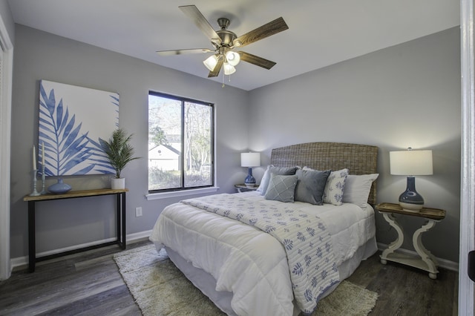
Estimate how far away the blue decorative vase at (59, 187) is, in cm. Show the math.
Opposite edges: (47, 188), (71, 188)
Actual span ~ 27.2 cm
Apparent span = 71 - 47 = 24 px
Focal length ~ 220 px
Distance = focal length * actual span / apparent span = 220 * 27.2 / 24 = 249.3 cm
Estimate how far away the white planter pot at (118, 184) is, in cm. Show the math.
Opposite edges: (110, 183), (125, 183)
Actual span ~ 18.9 cm
Apparent span = 125 - 110 = 15 px
Distance = focal length * actual span / apparent span = 220 * 18.9 / 15 = 277.2 cm
